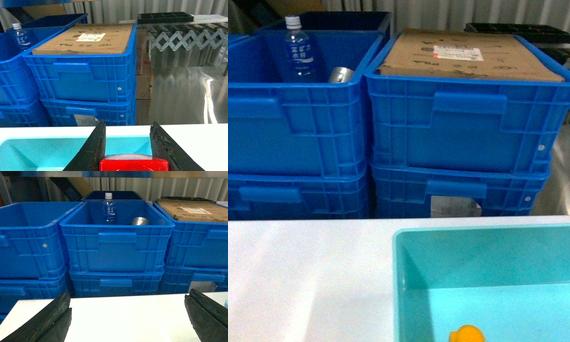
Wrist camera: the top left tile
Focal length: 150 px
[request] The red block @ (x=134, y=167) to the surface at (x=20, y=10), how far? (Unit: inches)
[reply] Around 56.5 in.
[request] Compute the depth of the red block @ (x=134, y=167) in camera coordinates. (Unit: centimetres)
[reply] Around 6.8 cm.
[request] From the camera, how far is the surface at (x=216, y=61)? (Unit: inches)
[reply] Around 76.5 in.
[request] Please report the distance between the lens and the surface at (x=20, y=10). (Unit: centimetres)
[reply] Around 115.8 cm.
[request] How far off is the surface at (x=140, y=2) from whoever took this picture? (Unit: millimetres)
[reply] Around 1698 mm.
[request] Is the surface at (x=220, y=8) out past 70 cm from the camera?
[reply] Yes.
